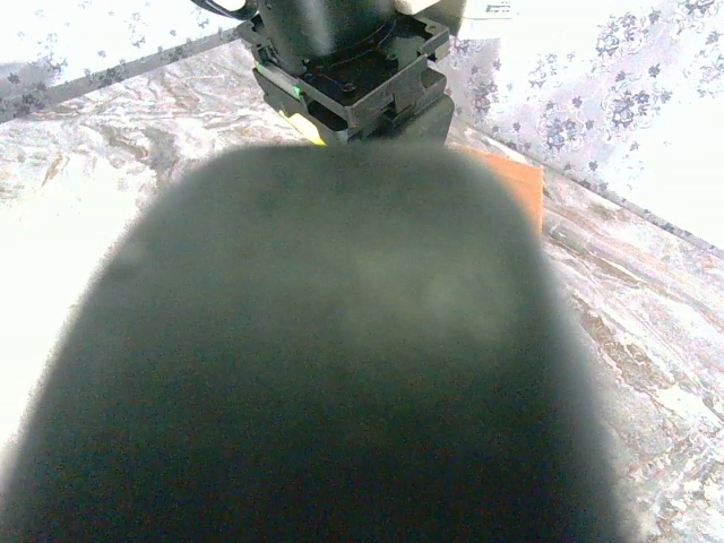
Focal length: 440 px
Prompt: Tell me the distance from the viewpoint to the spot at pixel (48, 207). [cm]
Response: 44.3 cm

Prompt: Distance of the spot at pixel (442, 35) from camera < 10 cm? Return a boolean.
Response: False

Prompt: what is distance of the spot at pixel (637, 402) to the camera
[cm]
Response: 38.7 cm

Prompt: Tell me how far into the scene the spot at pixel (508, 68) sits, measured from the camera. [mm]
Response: 584 mm

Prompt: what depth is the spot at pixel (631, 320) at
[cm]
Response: 44.5 cm

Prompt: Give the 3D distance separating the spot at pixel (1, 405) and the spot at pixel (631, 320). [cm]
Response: 55.4 cm

